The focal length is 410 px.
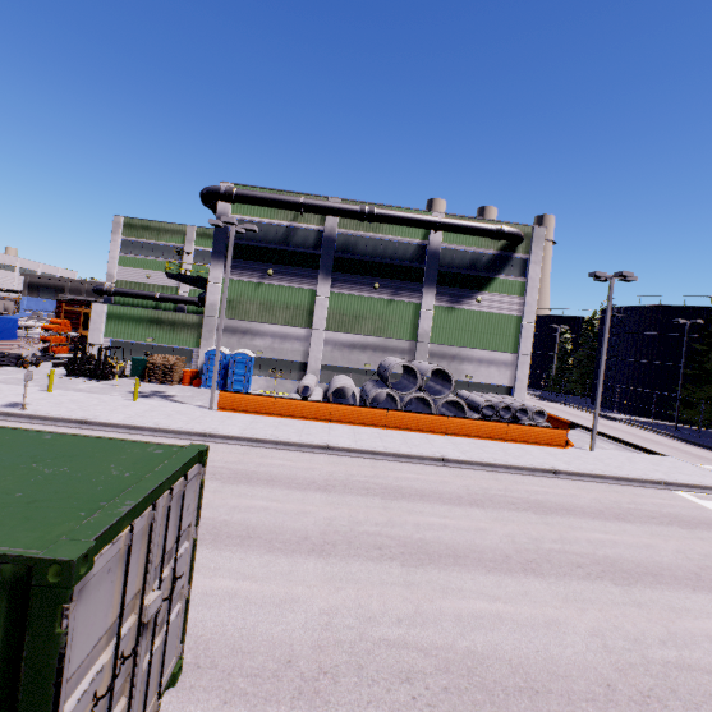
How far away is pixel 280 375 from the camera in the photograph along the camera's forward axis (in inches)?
1221

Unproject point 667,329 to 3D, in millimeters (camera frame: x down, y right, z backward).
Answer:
(-2957, 32958, -43020)

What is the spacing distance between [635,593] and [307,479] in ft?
30.2

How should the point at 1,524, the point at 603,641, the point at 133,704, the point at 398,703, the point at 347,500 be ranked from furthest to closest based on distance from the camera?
the point at 347,500 → the point at 603,641 → the point at 398,703 → the point at 133,704 → the point at 1,524

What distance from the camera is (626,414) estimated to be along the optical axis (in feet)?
149

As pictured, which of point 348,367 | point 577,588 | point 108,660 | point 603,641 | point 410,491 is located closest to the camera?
point 108,660

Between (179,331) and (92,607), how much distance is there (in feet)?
99.2

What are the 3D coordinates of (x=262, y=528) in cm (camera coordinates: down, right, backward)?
(422, -230, -1033)

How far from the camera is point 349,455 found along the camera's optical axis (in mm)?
17249

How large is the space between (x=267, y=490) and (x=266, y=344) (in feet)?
62.6

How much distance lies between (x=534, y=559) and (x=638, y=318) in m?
45.2

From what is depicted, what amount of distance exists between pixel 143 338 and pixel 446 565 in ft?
91.3

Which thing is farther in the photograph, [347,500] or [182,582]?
[347,500]

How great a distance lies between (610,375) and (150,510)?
5534 cm

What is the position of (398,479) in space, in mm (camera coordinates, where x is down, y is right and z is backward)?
(4461, 1544, -15128)

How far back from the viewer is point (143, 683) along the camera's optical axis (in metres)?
3.58

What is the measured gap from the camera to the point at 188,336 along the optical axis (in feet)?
99.6

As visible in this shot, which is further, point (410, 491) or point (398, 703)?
point (410, 491)

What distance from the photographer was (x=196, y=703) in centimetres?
554

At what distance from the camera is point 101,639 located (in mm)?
2764

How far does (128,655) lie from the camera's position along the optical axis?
3.08m

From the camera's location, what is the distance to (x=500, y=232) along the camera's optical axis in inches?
1158

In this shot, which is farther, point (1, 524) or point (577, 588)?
point (577, 588)
